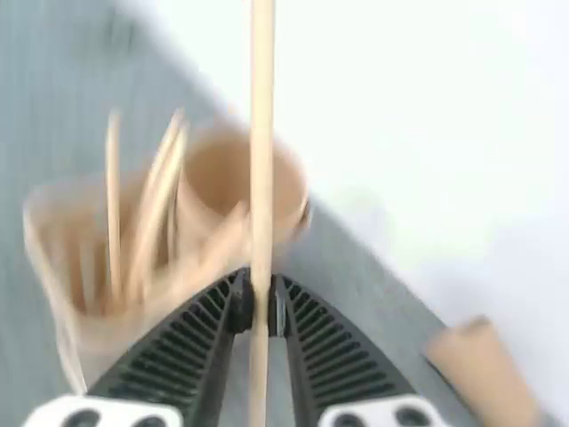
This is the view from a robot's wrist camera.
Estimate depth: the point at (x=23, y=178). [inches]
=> 16 inches.
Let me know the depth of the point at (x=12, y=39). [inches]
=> 20 inches.
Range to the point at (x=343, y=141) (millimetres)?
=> 430 millimetres.
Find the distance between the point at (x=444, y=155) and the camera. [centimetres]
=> 37 centimetres.
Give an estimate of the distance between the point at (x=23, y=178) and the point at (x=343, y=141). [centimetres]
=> 33 centimetres.
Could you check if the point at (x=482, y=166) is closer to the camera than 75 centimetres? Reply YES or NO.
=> YES.
